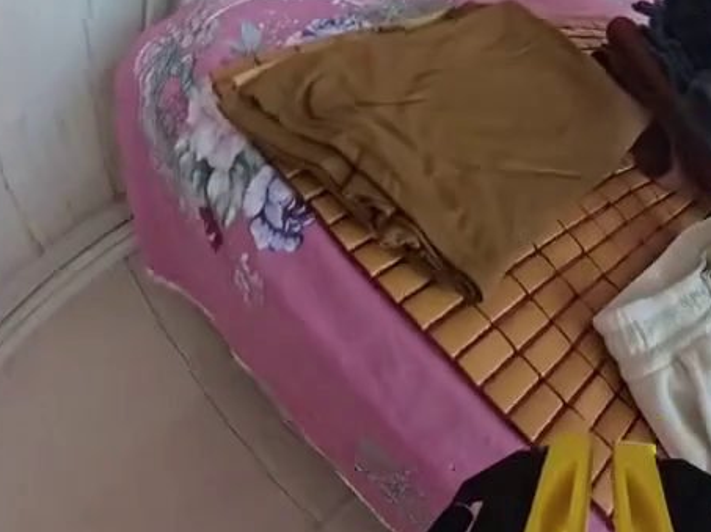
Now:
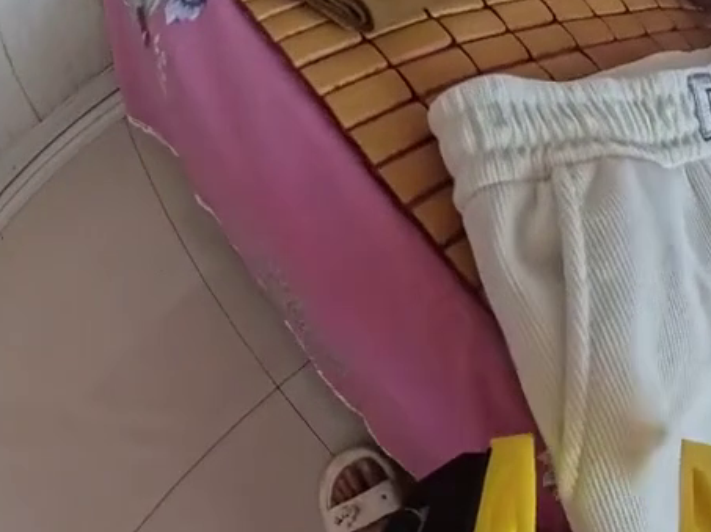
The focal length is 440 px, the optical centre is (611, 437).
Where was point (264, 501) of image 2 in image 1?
out of view
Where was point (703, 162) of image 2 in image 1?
[704, 368]
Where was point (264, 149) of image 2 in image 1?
[405, 394]
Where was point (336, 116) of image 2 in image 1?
[469, 376]
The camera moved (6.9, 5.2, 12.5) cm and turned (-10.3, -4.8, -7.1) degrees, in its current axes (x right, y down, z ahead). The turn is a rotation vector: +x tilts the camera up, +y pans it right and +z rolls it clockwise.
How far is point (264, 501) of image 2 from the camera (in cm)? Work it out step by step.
Same point in image 1: out of view, so can't triangulate
Depth by eye ≈ 55.7 cm
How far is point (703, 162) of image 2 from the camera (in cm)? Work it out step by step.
Same point in image 1: (704, 368)
Lens distortion: too large to triangulate
Depth by eye ≈ 23.7 cm
